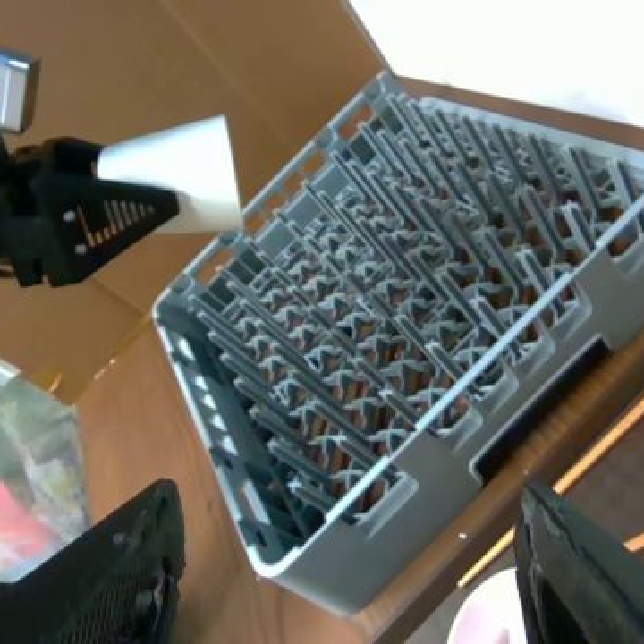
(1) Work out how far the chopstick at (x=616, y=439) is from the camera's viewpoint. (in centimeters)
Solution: roughly 42.9 cm
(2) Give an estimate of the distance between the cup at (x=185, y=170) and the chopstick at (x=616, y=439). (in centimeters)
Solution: roughly 35.8 cm
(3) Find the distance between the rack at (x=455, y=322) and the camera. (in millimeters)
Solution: roughly 569 mm
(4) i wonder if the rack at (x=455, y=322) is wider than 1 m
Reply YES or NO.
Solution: NO
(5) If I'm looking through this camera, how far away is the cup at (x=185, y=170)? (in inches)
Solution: roughly 14.1 in
